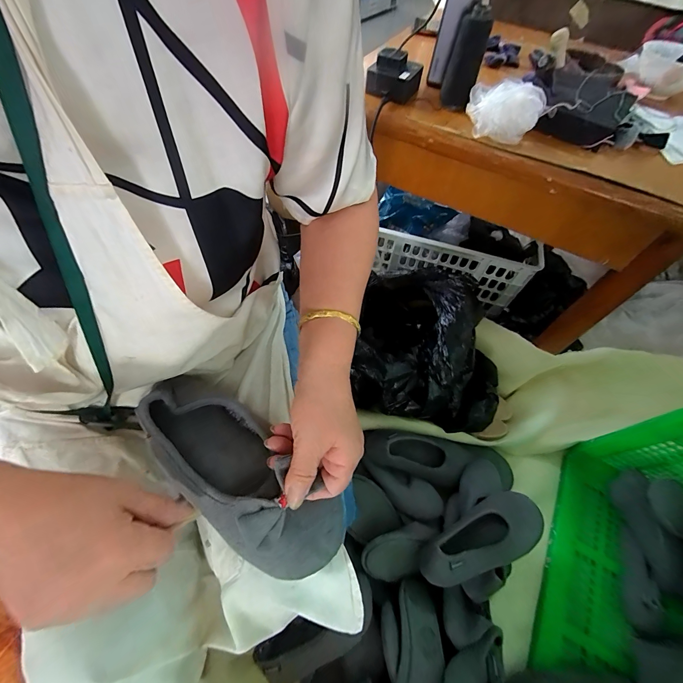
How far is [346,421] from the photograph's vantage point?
264mm

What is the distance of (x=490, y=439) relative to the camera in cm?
70.6

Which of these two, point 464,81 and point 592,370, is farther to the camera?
point 592,370

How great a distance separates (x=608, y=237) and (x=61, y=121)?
61.3 centimetres

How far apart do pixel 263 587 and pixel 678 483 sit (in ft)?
2.73

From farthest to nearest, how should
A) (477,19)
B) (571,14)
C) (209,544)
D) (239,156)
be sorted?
(571,14) > (477,19) > (209,544) > (239,156)

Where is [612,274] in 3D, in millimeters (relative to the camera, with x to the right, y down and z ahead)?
(462, -115, 539)

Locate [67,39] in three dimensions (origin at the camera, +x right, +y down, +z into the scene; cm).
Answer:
(-10.6, -11.7, 12.3)

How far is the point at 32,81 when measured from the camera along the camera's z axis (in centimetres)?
12.1

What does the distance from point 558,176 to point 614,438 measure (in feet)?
1.91

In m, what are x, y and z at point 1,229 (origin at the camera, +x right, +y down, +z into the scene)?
(-0.177, -0.058, 0.165)

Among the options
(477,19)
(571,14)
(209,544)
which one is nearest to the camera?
(209,544)

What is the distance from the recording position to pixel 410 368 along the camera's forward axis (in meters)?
0.61

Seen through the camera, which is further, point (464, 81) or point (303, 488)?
point (464, 81)

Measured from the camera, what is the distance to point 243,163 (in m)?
0.19

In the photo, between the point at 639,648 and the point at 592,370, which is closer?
the point at 639,648

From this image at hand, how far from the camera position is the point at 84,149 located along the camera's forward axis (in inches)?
5.44

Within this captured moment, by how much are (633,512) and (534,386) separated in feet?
1.04

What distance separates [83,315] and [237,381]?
0.18m

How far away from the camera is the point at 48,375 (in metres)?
0.25

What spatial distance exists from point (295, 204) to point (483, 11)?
41.6cm

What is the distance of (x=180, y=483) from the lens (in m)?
0.29

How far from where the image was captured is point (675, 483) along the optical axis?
25.28 inches
